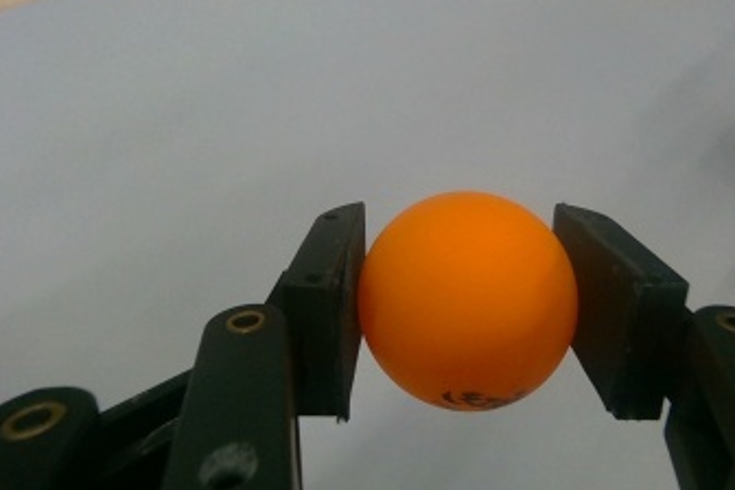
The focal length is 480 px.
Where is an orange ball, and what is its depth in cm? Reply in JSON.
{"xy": [467, 296], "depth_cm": 8.0}
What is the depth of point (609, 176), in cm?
27.3
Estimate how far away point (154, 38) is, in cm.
24.4
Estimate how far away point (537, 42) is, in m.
0.31
